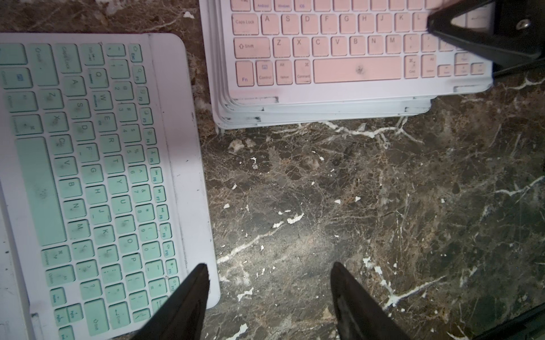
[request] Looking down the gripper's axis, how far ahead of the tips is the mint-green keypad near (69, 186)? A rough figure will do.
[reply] 0.07 metres.
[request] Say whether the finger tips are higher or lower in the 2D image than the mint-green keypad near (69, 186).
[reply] Lower.
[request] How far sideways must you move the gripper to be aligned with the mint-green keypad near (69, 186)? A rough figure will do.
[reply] 0.17 metres left.
